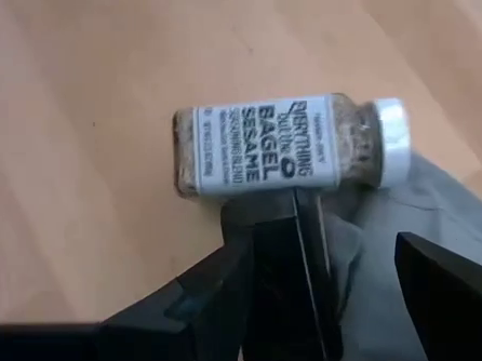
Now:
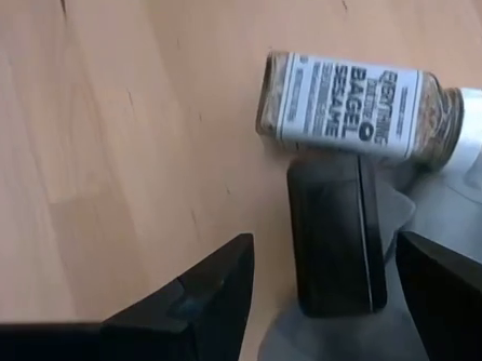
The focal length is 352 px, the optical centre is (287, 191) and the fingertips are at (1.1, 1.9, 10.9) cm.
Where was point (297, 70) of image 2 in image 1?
[204, 124]
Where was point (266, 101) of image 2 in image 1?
[180, 162]
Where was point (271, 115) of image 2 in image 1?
[189, 174]
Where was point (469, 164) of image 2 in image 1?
[405, 171]
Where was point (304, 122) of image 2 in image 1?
[222, 174]
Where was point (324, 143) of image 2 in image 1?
[248, 189]
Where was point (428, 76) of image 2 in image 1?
[338, 96]
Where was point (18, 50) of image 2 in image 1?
out of view
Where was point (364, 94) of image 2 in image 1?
[277, 130]
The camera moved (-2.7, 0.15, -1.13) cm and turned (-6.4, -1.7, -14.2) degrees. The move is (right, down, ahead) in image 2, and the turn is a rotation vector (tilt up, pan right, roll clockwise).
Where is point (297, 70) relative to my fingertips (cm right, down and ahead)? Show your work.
In image 1: (204, 124)
Lens distortion: small
Corrected for the turn = (204, 124) rotated by (6.4, 1.7, 14.2) degrees = (237, 65)
Parallax in x = 237 - 297 = -60 px
Pixels from centre = 237 - 287 = -50 px
Depth = (focal length * move right - pixels from centre * move ahead) / parallax = (352 * (-2.7) - (-50) * (-1.13)) / (-60) = (-950.4 - 56.5) / (-60) = -1006.9 / (-60) = 16.8 cm
Right of the camera = (x - centre x) * depth / focal length = (297 - 287) * 16.8 / 352 = 0.5 cm
Down from the camera = (y - centre y) * depth / focal length = (70 - 191) * 16.8 / 352 = -5.8 cm
Offset = (right, down, depth) - fingertips = (0.5, -5.8, 16.8) - (1.1, 1.9, 10.9) = (-0.6, -7.7, 5.9) cm
Would the fingertips close on that exact spot? no
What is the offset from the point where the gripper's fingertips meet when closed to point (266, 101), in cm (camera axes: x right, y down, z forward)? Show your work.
In image 1: (180, 162)
Lens distortion: small
Corrected for the turn = (180, 162) rotated by (6.4, 1.7, 14.2) degrees = (205, 98)
Parallax in x = 205 - 266 = -61 px
Pixels from centre = 205 - 287 = -82 px
Depth = (focal length * move right - pixels from centre * move ahead) / parallax = (352 * (-2.7) - (-82) * (-1.13)) / (-61) = (-950.4 - 92.66) / (-61) = -1043.06 / (-61) = 17.1 cm
Right of the camera = (x - centre x) * depth / focal length = (266 - 287) * 17.1 / 352 = -1.0 cm
Down from the camera = (y - centre y) * depth / focal length = (101 - 191) * 17.1 / 352 = -4.4 cm
Offset = (right, down, depth) - fingertips = (-1.0, -4.4, 17.1) - (1.1, 1.9, 10.9) = (-2.1, -6.3, 6.2) cm
Would the fingertips close on that exact spot? no
